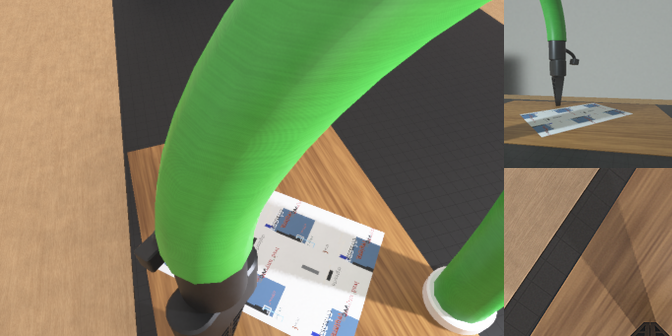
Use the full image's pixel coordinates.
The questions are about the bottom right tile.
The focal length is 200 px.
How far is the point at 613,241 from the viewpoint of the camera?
0.162 metres

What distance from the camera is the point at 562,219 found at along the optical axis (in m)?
0.962

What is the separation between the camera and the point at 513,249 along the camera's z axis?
40.69 inches

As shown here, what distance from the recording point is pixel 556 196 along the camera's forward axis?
3.173ft

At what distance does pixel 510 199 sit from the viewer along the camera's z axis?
1030 millimetres

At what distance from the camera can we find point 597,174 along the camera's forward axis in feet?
0.548

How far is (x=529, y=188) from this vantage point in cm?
100.2
